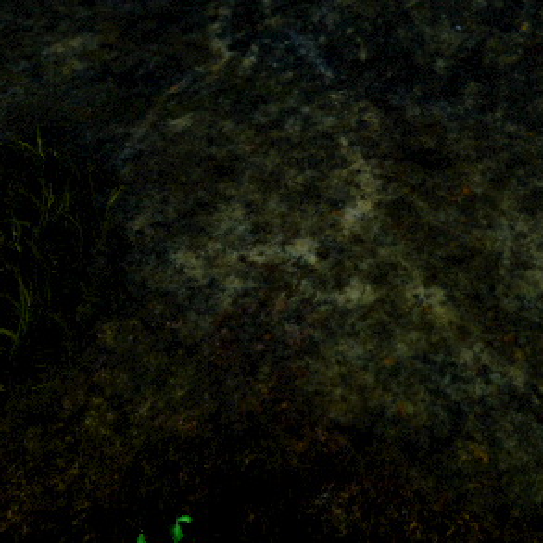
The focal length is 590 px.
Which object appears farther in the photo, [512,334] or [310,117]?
[310,117]

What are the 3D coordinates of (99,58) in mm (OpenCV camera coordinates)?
(-1122, -1401, 3777)

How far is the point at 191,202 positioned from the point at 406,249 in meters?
1.11

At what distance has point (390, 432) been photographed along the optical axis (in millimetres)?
2268

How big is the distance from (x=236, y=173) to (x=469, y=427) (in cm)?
168

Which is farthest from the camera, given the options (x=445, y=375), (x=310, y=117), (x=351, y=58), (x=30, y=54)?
(x=30, y=54)

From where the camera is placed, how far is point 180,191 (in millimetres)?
3086

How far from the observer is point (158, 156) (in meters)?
3.25

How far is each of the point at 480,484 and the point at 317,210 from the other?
141cm

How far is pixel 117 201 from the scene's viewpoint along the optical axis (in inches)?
122

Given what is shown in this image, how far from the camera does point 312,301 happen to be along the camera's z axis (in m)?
2.63

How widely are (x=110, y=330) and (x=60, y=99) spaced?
1.72m

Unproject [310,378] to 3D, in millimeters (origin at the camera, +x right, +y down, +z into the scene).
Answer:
(156, 412, 2409)

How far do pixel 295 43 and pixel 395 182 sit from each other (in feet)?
4.38

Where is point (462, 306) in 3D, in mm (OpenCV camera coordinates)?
(825, 140, 2560)

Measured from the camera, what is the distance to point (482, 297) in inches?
102

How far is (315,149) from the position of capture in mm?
3165

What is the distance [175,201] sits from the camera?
3053mm

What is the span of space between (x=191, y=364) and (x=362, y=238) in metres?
0.97

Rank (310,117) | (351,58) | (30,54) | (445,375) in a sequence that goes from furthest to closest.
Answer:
(30,54) > (351,58) > (310,117) > (445,375)

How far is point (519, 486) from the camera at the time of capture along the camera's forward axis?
2.13 m

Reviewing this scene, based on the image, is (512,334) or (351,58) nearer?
(512,334)
